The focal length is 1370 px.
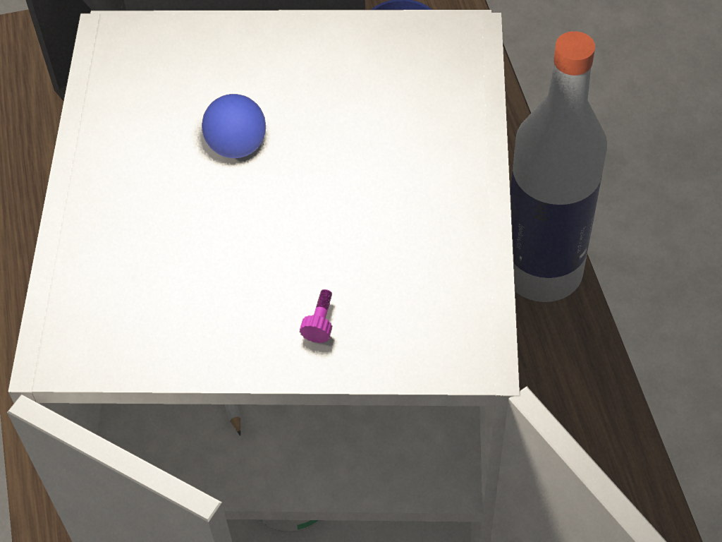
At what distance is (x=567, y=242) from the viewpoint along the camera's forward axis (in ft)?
3.92

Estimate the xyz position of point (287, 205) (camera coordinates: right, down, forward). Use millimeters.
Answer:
(-48, -43, 900)

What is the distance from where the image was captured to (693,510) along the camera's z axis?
210.8cm

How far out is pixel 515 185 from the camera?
1.17m

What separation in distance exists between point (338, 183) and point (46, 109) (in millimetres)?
610

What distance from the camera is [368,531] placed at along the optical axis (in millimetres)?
1134

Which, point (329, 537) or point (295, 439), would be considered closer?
point (295, 439)

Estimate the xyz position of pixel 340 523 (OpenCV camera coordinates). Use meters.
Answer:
(-0.017, 0.210, 1.138)

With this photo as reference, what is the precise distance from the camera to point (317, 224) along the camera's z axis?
89.1 cm

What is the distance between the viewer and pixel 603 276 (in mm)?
2357

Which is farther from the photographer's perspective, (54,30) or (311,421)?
(54,30)

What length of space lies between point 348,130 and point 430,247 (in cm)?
11.2

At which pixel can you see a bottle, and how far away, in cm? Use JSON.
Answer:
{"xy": [557, 178], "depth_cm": 112.0}

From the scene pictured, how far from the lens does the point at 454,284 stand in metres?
0.86

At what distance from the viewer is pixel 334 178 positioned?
2.991 feet

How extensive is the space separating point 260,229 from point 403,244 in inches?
3.69

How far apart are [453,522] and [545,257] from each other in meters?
0.25

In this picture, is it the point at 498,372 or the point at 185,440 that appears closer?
the point at 498,372
